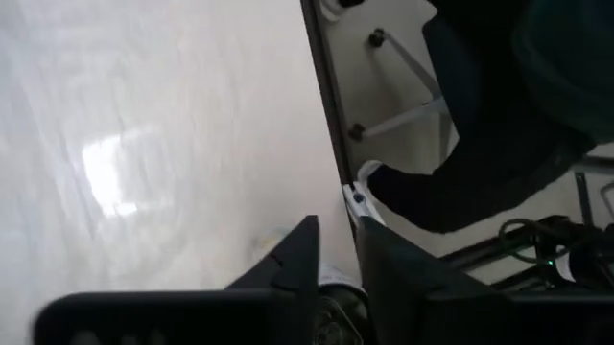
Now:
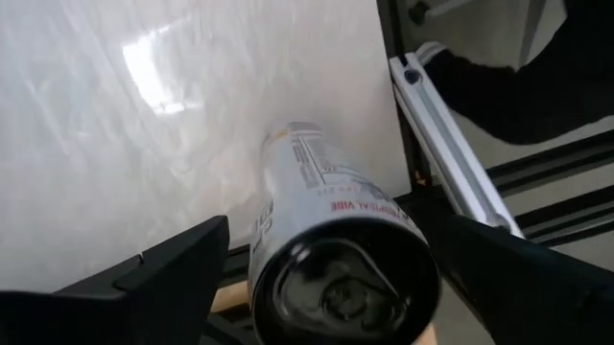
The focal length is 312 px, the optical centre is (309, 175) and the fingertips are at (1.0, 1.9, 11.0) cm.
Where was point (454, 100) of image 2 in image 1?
[391, 203]
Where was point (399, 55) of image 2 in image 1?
[349, 182]
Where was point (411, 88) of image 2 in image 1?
[358, 206]
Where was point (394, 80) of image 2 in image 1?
[347, 200]
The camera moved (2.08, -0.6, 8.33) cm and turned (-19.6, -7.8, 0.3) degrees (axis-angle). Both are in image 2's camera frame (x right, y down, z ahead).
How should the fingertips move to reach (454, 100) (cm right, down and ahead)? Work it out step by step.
Match in image 1: (391, 203)
Lens distortion: too large to triangulate
Estimated depth ≈ 25.9 cm
Right of the camera = (x - centre x) × depth / focal length = (454 - 309) × 25.9 / 312 = 12.0 cm
Down from the camera = (y - centre y) × depth / focal length = (100 - 175) × 25.9 / 312 = -6.2 cm
Offset = (right, down, depth) - fingertips = (12.0, -6.2, 25.9) - (1.0, 1.9, 11.0) = (11.0, -8.1, 14.9) cm
Between the fingers? no
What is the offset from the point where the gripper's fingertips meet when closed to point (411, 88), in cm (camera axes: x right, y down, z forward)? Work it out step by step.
Match in image 1: (358, 206)
Lens distortion: small
With the camera's turn undone = (358, 206) rotated by (19.6, 7.8, -0.3) degrees = (405, 96)
Disparity in y = 96 - 88 = 8 px, too small to triangulate
Estimated depth ≈ 22.5 cm
Right of the camera = (x - centre x) × depth / focal length = (411 - 309) × 22.5 / 312 = 7.4 cm
Down from the camera = (y - centre y) × depth / focal length = (88 - 175) × 22.5 / 312 = -6.3 cm
Offset = (right, down, depth) - fingertips = (7.4, -6.3, 22.5) - (1.0, 1.9, 11.0) = (6.4, -8.2, 11.5) cm
Between the fingers? no
